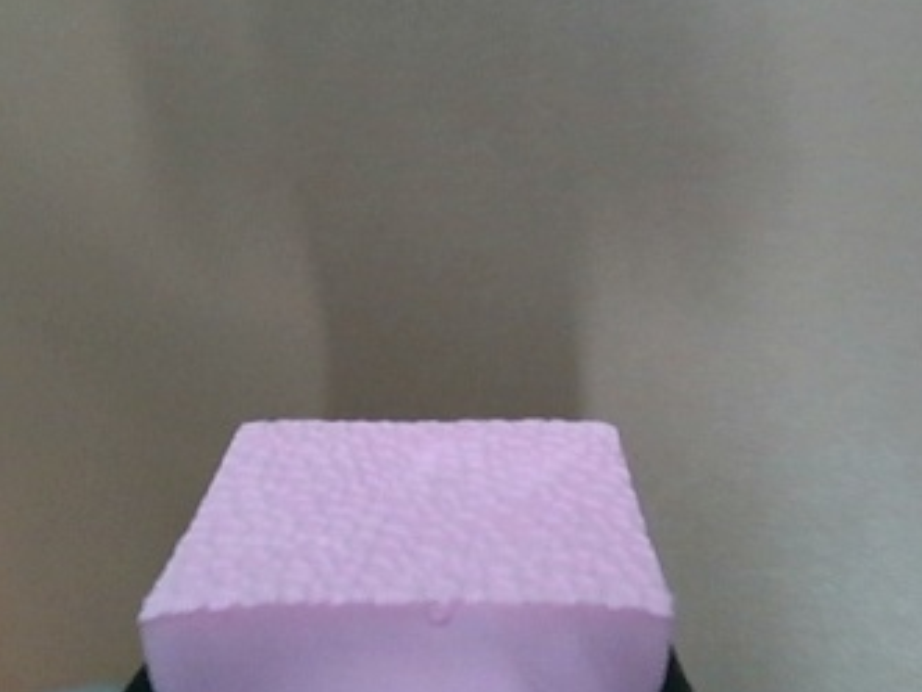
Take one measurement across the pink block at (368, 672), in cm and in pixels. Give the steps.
True size: about 5.7 cm
Opposite edges: (151, 672), (662, 672)
Size in pixels = 662 - 151 = 511 px
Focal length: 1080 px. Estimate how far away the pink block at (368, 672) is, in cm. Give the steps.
Distance = focal length * true size / size in pixels = 1080 * 5.7 / 511 = 12.0 cm
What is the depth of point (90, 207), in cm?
26.8
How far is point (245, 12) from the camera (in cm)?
25.5
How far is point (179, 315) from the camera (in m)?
0.266
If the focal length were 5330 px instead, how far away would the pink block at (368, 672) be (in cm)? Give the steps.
Distance = focal length * true size / size in pixels = 5330 * 5.7 / 511 = 59.5 cm
